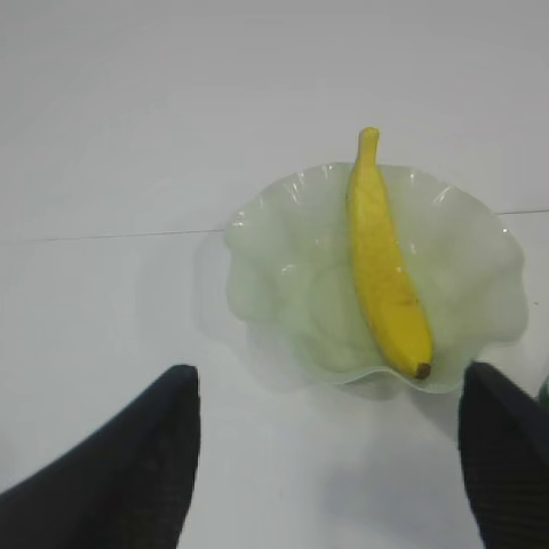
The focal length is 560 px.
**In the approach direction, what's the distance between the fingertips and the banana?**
About 11.6 inches

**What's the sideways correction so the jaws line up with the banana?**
Right: 1.8 inches

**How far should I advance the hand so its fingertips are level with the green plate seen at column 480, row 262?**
About 11.8 inches

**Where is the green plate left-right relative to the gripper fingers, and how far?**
Right: 4.7 inches

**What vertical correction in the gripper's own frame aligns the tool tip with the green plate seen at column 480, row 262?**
Down: 3.4 inches

